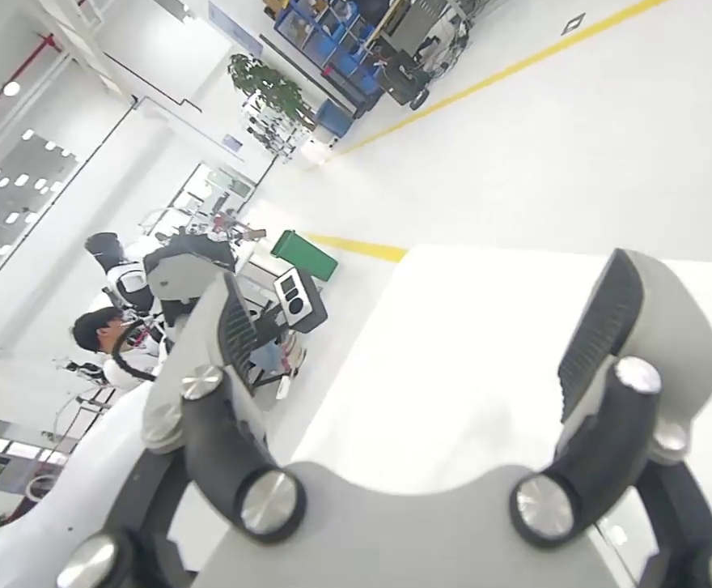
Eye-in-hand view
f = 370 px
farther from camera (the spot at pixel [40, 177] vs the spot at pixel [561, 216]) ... The spot at pixel [40, 177]
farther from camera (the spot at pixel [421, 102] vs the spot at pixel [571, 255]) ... The spot at pixel [421, 102]
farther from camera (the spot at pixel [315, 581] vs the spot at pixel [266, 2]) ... The spot at pixel [266, 2]
